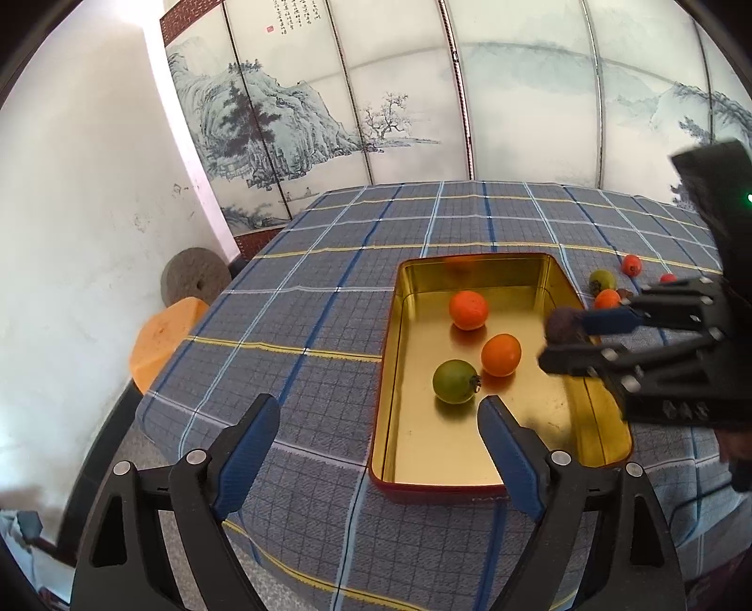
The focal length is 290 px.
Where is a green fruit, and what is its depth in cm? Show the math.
Position in the image: (455, 378)
Edge pixels: (439, 398), (471, 365)
Size in pixels = sqrt((471 - 439)**2 + (398 - 365)**2) = 46 px
True size ~ 3.6 cm
Depth = focal length * true size / size in pixels = 290 * 3.6 / 46 = 22.7 cm
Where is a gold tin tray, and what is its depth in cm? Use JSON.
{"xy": [429, 452], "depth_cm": 20.2}
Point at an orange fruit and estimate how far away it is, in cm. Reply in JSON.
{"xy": [502, 351], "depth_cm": 22.2}
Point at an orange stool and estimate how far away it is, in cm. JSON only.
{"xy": [168, 327], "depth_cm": 72.9}
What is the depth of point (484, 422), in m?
0.105
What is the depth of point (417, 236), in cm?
45.6
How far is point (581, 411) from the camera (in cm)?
19.0
